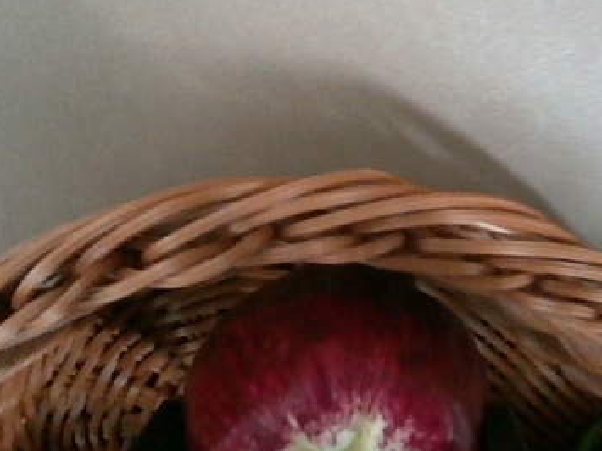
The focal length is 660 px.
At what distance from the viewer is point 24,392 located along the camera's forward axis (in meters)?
0.20

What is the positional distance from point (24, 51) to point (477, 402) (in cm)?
13.8

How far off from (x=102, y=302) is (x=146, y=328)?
0.221 ft

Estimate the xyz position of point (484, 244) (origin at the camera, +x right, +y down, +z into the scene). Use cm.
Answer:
(3.8, 0.4, 13.2)

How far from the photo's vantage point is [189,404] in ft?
0.45

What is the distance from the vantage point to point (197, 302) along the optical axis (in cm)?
19.5

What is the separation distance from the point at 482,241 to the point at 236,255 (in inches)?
1.95

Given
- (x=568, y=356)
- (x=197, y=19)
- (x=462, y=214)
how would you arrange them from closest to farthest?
(x=462, y=214) < (x=197, y=19) < (x=568, y=356)

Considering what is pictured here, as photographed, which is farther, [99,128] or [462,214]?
[99,128]

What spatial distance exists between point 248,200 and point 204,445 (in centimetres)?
4.7

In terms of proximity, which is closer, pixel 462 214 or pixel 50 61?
pixel 462 214

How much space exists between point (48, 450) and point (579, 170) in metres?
0.18

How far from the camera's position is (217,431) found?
0.12 meters

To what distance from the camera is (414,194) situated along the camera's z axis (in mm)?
130

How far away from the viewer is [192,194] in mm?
130

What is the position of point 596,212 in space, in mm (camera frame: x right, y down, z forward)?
(90, -4, 192)

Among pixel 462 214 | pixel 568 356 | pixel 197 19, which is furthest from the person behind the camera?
pixel 568 356

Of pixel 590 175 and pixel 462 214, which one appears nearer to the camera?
pixel 462 214

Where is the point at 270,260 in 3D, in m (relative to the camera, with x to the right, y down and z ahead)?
(-0.006, 0.007, 0.131)

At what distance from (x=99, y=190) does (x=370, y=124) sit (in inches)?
3.01

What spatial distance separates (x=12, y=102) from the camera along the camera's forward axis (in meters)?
0.18

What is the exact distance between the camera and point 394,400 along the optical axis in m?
0.12

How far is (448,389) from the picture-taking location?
125 millimetres
